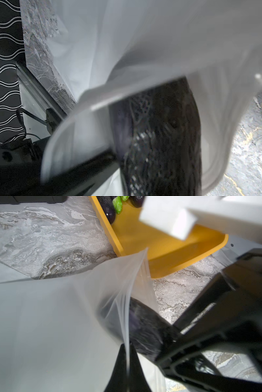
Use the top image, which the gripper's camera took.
The range from the camera to the eggplant at (163, 144) is 0.067 meters.
The range from the camera to the point at (245, 160) is 0.151 meters.
The range from the camera to the point at (67, 57) is 0.364 meters.
